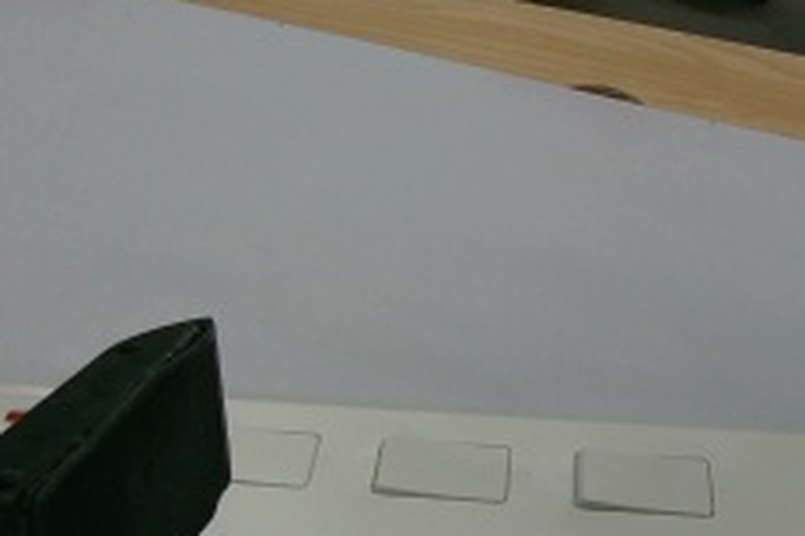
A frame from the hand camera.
lens-to-switch at pixel (638, 481) distance: 0.165 meters.
the switch at pixel (638, 481) width estimate: 0.013 meters.
the switch at pixel (638, 481) length: 0.030 meters.
